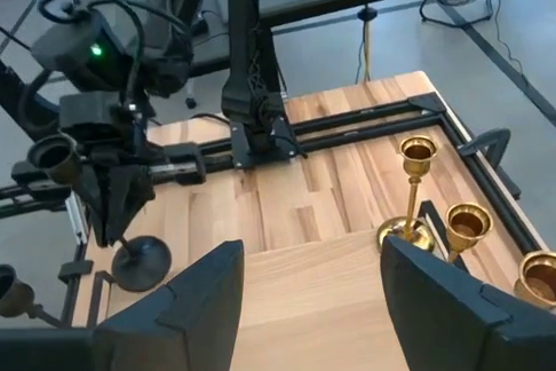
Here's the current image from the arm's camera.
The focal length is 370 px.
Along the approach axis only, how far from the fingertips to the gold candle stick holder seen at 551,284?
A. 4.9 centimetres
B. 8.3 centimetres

B

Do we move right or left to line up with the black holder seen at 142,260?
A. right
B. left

B

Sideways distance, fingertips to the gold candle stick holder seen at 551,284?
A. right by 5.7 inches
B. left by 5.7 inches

A

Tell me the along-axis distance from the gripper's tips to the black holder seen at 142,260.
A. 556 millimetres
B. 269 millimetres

B

